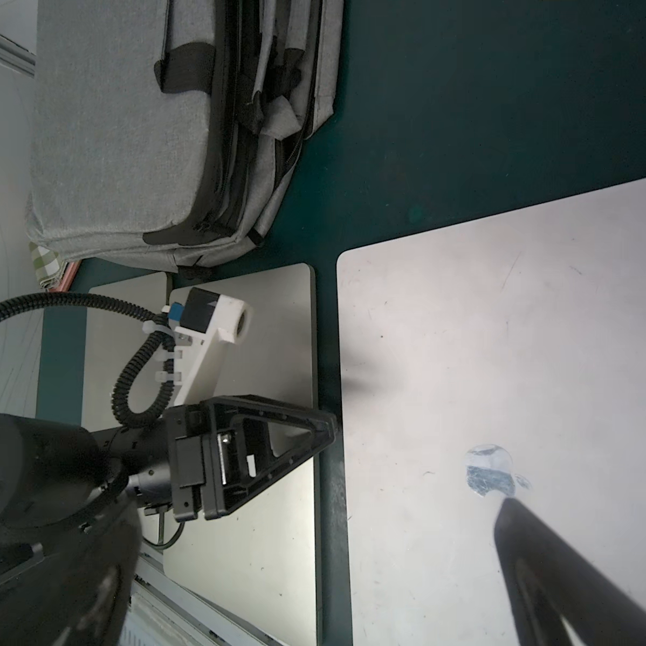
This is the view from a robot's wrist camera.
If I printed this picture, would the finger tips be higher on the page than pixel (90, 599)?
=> yes
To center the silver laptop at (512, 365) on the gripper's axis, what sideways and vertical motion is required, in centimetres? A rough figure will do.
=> 13 centimetres right; 4 centimetres down
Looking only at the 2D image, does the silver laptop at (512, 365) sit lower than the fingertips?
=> no
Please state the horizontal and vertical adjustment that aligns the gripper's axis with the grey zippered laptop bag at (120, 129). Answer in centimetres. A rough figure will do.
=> 19 centimetres left; 8 centimetres up
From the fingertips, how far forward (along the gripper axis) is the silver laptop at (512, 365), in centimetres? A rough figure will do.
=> 14 centimetres
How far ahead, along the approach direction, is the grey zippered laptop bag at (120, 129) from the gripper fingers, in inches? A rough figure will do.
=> 13 inches
